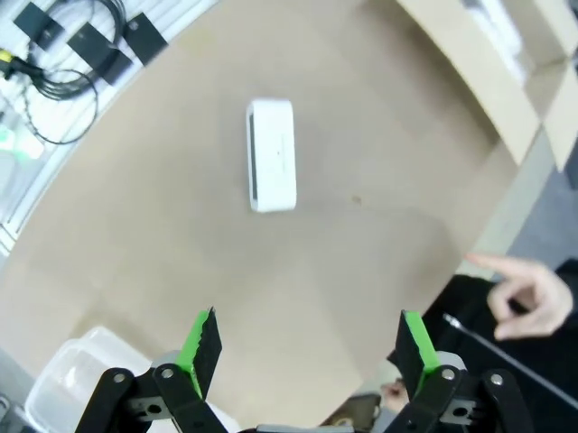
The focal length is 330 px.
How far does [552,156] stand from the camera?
1.737 m

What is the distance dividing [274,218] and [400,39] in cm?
37.1

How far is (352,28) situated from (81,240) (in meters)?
0.520

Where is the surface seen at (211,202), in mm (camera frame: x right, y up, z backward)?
(-106, 28, -435)

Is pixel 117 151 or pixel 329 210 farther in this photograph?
pixel 329 210

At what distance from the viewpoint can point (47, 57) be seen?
45.7 centimetres

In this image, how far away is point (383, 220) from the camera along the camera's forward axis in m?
0.497

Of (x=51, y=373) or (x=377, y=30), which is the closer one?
(x=51, y=373)

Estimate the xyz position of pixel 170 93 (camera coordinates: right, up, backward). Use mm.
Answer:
(-164, 178, -404)

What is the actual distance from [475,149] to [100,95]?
69.9cm

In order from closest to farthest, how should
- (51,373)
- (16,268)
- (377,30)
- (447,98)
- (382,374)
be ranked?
(51,373), (16,268), (377,30), (447,98), (382,374)

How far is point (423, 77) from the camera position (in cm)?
48.8

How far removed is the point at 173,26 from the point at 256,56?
239 millimetres

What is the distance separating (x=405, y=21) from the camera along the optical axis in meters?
0.471

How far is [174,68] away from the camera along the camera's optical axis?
0.401 meters

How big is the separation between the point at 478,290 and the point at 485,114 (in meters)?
0.372

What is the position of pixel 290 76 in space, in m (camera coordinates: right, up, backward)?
(0.001, 0.211, -0.440)

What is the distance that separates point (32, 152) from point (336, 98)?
562 mm

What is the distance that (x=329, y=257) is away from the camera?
0.484m

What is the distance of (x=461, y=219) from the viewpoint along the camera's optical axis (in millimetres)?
536

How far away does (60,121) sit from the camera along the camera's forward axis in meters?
0.490

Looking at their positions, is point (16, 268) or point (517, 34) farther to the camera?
point (517, 34)

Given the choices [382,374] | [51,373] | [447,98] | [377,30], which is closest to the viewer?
[51,373]
